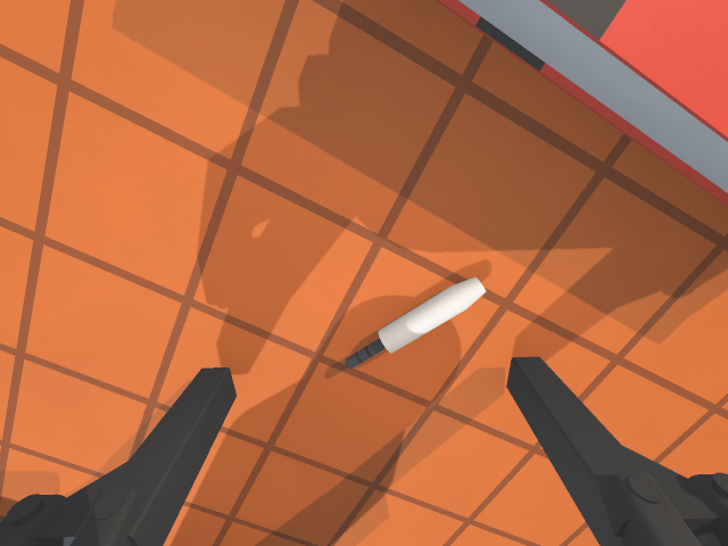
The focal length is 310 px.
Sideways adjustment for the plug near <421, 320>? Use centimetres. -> right by 1.4
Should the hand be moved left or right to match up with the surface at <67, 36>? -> left
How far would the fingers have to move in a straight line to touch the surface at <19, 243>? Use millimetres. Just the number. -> 107
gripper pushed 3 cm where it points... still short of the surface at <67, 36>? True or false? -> false
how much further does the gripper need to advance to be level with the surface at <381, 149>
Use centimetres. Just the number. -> 1.0
